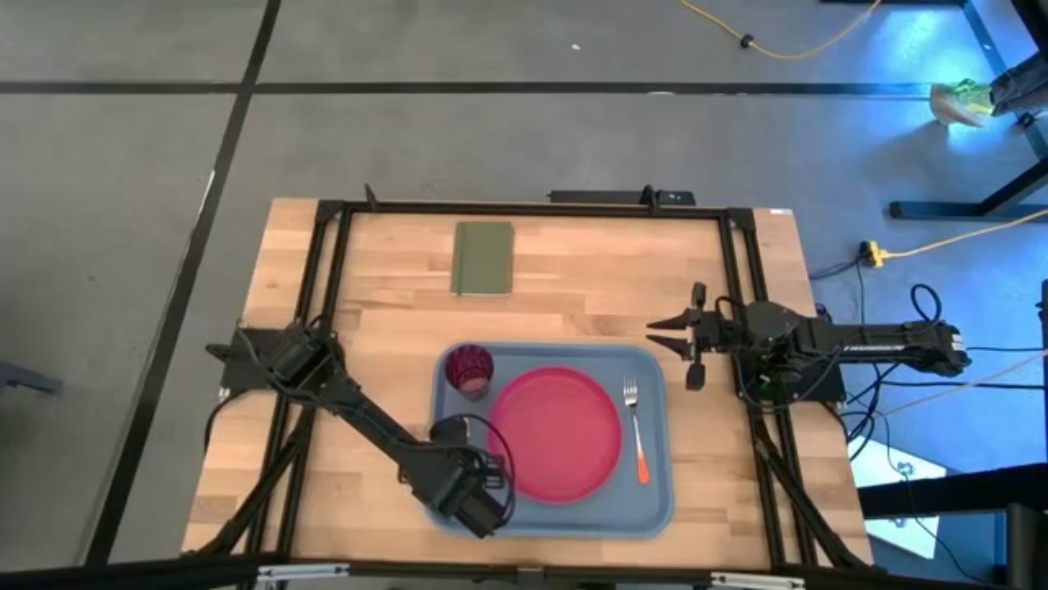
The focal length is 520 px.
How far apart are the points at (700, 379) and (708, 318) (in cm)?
10.4
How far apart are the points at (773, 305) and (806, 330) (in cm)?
9.7
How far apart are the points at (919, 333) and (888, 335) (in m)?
0.046
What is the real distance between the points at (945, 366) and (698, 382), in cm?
39.9
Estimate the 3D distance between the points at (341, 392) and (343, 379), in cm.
1.7
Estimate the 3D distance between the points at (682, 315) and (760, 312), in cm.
13.9
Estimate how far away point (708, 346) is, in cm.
83.9
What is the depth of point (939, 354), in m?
0.836
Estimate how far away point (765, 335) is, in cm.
79.8
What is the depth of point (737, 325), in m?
0.887
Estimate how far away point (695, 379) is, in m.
0.867
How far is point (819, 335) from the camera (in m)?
0.853
